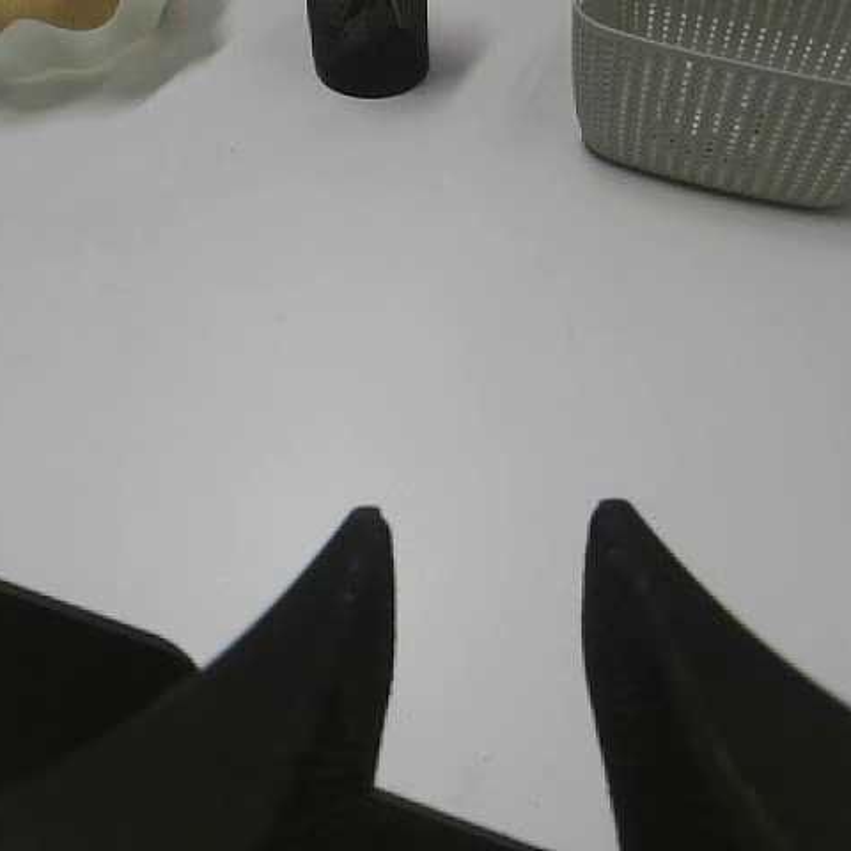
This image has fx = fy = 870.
Getting the TCP in line with the basket seen at <761, 98> takes 14.7 cm right and 2.4 cm up.
To be level with the basket seen at <761, 98>, the gripper must still advance 37.9 cm.
